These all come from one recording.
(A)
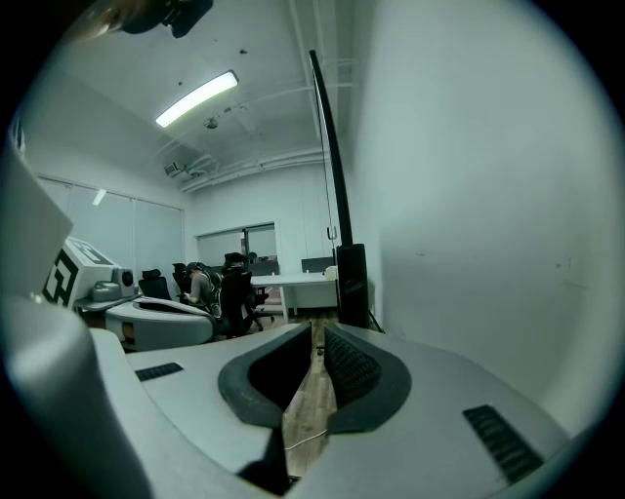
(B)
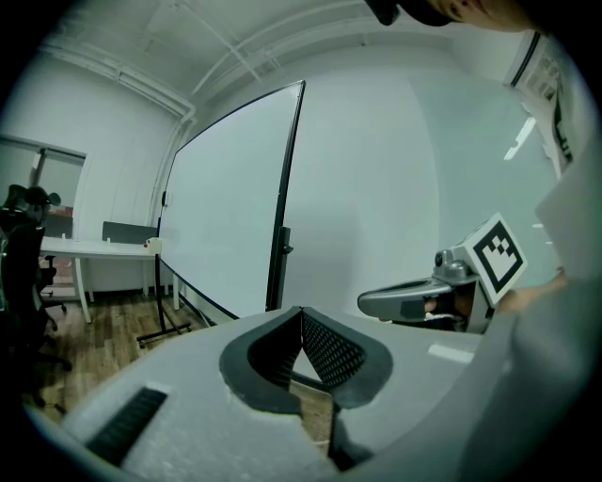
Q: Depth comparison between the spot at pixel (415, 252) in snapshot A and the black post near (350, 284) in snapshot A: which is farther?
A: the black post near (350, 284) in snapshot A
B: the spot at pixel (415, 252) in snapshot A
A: B
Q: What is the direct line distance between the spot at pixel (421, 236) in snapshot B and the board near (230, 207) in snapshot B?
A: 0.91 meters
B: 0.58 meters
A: A
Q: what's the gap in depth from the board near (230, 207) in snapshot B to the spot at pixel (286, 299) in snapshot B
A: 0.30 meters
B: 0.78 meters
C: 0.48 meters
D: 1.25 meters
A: C
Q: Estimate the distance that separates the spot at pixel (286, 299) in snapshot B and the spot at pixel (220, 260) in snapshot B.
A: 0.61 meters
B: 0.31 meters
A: A
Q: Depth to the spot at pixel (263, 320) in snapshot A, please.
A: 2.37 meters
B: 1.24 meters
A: A
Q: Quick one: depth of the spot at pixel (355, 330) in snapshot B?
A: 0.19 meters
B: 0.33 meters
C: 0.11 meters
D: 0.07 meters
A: D
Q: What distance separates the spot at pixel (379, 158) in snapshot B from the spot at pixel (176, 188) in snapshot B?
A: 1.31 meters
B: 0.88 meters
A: A
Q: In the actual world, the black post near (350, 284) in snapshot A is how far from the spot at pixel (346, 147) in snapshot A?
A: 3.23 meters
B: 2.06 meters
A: A
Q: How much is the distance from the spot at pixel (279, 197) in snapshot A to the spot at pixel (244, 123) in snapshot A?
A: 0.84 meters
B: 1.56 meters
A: B
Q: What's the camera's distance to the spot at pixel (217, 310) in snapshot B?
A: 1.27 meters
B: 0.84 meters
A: A
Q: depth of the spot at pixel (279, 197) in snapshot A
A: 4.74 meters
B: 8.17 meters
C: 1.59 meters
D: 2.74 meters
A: D
